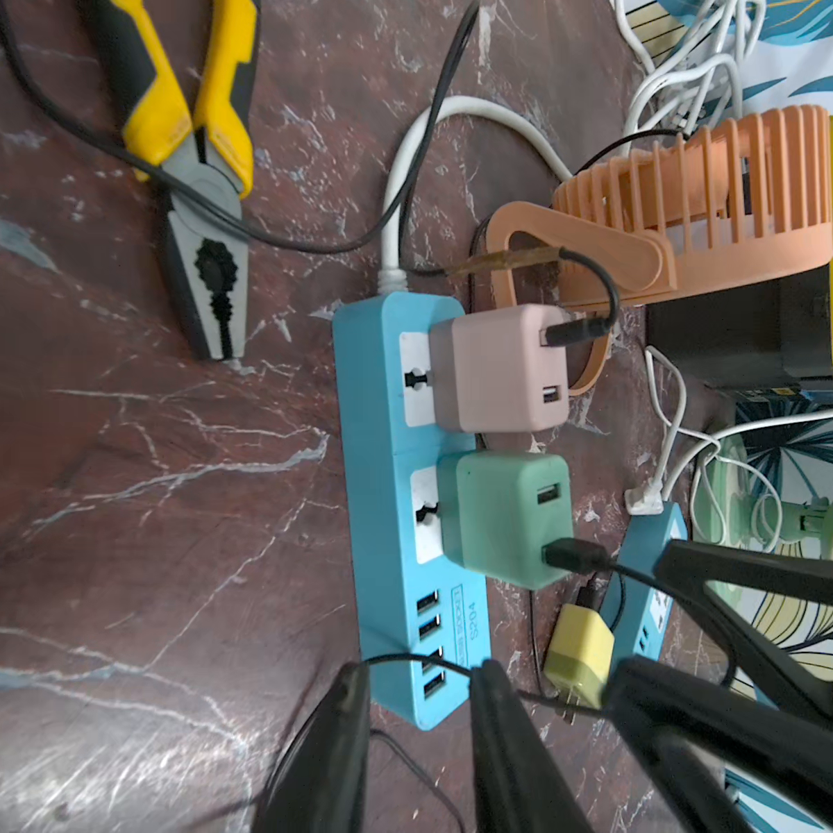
gripper lateral delta to the green adapter = Right by 1.2 inches
approach-axis distance from the fingertips to the green adapter = 2.6 inches
forward gripper travel left to the light-blue power strip located at 422,605 = 2.8 inches
